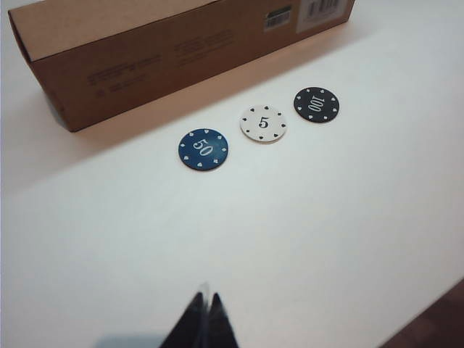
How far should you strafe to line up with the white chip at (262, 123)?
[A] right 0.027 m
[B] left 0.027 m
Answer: [A]
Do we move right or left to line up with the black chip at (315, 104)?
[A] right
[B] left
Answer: [A]
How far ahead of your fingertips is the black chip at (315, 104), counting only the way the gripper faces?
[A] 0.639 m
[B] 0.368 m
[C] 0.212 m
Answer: [C]
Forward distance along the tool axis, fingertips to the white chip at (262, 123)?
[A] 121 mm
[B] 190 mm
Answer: [B]
